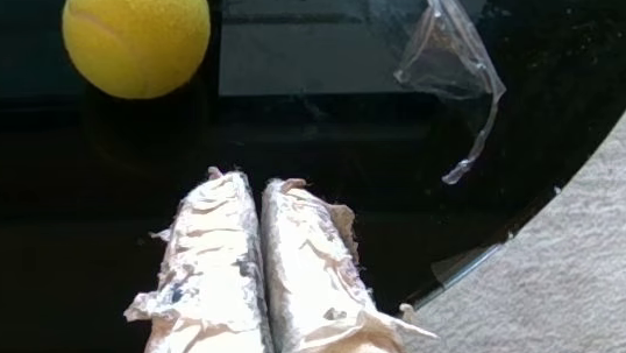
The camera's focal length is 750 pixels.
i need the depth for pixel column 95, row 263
about 31.1 centimetres

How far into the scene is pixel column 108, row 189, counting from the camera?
about 33.1 centimetres

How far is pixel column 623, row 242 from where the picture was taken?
about 87.3 centimetres

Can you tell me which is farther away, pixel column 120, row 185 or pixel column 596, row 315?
pixel column 596, row 315

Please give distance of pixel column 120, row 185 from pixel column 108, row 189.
about 0.6 centimetres

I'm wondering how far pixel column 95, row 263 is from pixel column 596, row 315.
about 64.4 centimetres

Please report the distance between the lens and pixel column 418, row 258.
about 33.5 centimetres

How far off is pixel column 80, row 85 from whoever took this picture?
about 35.8 centimetres

